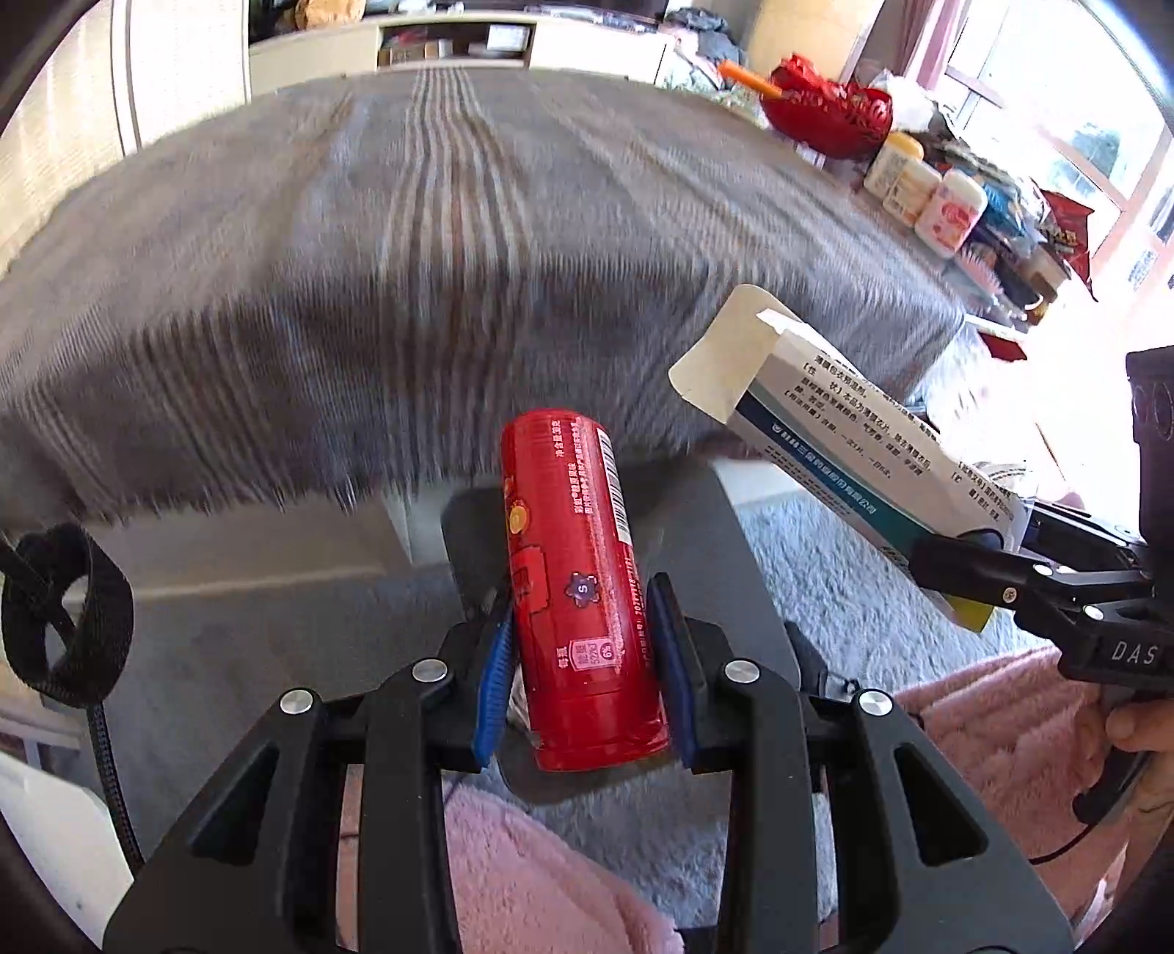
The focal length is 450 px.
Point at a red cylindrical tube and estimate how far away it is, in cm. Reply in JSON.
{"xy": [593, 697], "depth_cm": 8.7}
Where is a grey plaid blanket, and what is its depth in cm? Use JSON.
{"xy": [323, 289], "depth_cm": 13.6}
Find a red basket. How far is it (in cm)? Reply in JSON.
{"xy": [841, 130], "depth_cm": 39.7}
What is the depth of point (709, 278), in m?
0.19
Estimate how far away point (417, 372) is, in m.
0.18
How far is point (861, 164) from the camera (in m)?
0.46
